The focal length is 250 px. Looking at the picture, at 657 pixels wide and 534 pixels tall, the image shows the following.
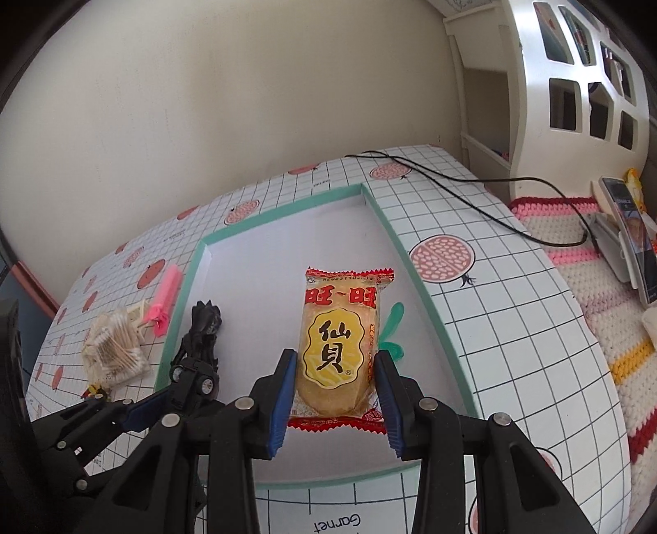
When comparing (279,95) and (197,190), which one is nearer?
(279,95)

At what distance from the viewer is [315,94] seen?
383mm

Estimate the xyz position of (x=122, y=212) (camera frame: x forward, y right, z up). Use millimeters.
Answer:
(520, -614, 224)

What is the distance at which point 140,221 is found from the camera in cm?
54.7

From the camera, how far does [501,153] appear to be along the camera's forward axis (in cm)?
39.1

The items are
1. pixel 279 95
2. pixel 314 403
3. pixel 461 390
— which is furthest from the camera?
pixel 279 95

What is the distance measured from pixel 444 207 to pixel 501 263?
104 mm

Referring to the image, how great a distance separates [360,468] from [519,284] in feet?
0.622

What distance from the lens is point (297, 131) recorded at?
0.439m

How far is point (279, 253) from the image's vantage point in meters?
0.274

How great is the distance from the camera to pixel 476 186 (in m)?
0.280

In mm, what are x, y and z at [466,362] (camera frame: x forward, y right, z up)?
(151, 91, -50)

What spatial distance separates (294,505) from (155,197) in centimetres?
69.8

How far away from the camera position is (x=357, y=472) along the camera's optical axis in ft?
0.399

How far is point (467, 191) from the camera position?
0.276 m

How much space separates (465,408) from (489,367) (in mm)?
39

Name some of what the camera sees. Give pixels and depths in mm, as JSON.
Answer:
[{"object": "rice-cracker packet", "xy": [341, 341], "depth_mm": 110}]

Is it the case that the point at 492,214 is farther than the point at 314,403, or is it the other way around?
the point at 492,214
